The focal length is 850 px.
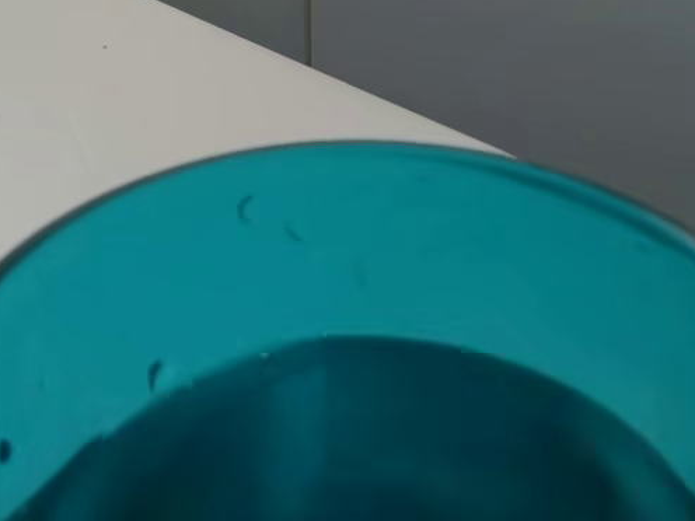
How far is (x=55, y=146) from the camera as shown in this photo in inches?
11.29

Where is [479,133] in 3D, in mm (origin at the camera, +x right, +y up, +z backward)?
(70, 67, -451)

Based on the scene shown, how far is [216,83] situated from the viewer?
12.60 inches

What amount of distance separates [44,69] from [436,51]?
0.658 ft

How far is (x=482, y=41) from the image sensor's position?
42.2 centimetres

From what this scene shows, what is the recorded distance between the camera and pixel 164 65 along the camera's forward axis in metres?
0.331

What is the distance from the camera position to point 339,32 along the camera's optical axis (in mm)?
468

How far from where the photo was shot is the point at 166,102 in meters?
0.309

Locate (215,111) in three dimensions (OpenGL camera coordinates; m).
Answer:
(-0.048, 0.054, -0.305)

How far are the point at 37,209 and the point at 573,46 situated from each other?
25.6 centimetres

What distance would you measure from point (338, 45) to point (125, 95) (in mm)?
188

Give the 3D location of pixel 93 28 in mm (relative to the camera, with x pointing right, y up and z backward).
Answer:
(-106, 97, -354)

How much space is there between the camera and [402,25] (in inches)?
17.46

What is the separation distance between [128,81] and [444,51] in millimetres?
181

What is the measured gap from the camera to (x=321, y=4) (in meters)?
0.466

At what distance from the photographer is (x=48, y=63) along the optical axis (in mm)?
331
